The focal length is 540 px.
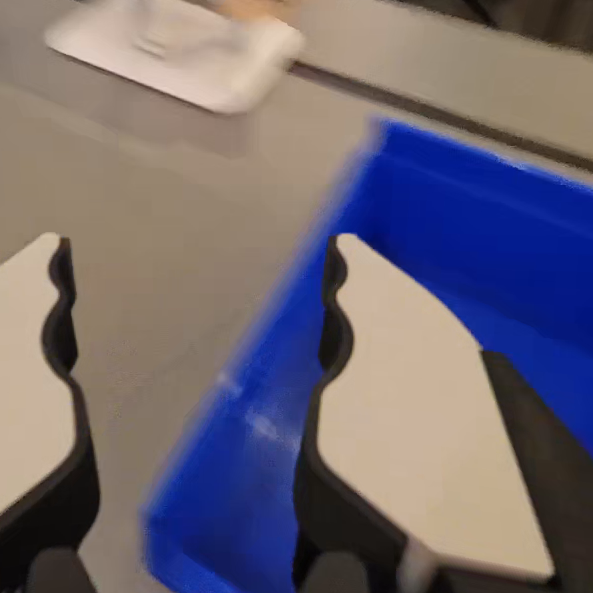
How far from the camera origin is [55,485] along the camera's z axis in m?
0.064

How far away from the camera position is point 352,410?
8.2 centimetres

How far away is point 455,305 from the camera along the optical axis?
0.413 meters

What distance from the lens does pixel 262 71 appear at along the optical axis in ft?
1.752

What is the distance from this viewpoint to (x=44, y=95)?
484 mm

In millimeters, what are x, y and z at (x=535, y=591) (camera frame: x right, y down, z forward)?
(24, 32, 65)

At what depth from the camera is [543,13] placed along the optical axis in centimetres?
200.6

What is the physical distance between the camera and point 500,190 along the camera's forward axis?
367 millimetres

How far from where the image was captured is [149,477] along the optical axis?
0.315 m

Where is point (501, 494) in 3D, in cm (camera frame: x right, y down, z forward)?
(2.4, 2.4, 7.4)

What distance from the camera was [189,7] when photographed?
1.876ft

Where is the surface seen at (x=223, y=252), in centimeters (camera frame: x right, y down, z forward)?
(-6.2, -3.5, 41.3)
